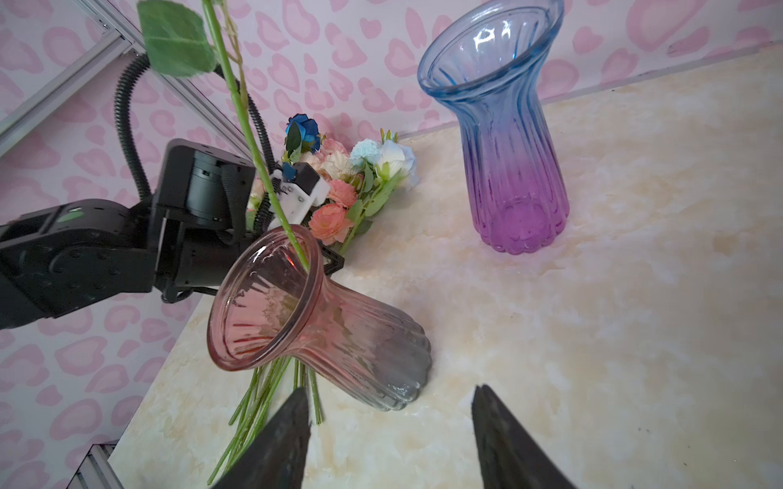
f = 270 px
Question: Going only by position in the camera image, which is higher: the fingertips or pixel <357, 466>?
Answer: the fingertips

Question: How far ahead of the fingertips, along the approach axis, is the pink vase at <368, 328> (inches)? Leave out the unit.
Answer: 4.8

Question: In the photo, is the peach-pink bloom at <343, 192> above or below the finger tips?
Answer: above

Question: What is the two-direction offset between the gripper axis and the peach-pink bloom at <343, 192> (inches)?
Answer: left 2.8 / down 2.0

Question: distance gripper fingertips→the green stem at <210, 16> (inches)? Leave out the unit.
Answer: 7.1

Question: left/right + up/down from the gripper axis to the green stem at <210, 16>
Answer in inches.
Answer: left 3.3 / up 4.8

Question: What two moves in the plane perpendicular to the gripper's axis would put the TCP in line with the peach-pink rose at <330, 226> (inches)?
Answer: left 3.5 / down 3.5

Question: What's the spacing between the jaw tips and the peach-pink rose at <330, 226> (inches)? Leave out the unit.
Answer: 14.6

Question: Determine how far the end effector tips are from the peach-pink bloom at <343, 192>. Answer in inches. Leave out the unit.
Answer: 16.2

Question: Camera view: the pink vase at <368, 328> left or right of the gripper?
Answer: left

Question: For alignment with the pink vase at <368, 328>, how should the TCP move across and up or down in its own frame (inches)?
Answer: left 0.6 / down 3.2

